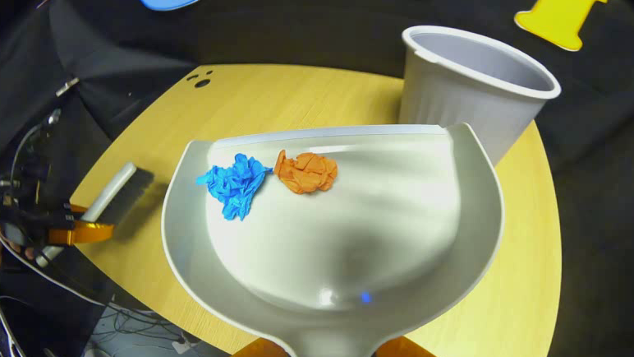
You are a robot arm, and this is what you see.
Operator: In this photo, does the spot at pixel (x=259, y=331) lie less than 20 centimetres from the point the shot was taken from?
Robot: Yes.
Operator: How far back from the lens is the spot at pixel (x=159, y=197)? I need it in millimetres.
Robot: 405 millimetres.
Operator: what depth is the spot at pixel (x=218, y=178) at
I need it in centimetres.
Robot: 18.7 centimetres.
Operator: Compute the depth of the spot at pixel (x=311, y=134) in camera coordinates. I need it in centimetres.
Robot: 19.0 centimetres.
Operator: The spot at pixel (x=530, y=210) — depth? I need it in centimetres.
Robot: 32.0 centimetres.
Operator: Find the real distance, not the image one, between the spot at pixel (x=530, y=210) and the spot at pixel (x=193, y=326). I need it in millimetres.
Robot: 542 millimetres.
